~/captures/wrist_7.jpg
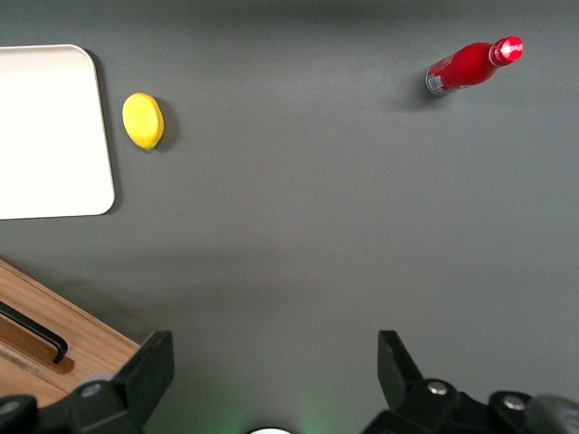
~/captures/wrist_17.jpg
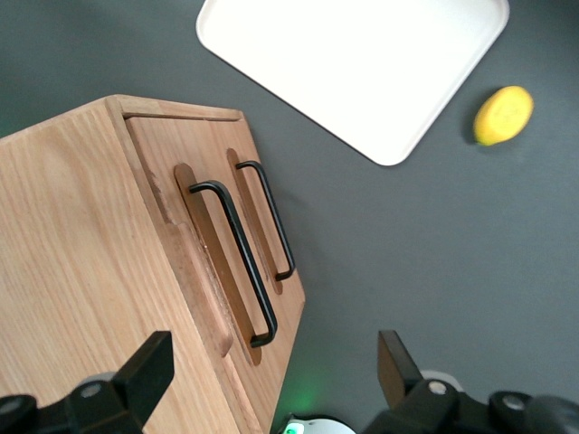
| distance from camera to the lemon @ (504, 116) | 45.9 cm |
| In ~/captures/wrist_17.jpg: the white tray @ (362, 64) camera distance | 50.4 cm |
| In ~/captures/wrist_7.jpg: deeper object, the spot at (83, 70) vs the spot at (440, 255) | the spot at (440, 255) |
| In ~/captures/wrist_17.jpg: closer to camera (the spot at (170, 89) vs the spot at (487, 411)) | the spot at (487, 411) |
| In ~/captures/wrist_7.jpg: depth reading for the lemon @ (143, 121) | 52.8 cm |
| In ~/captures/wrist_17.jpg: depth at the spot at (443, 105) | 50.0 cm |
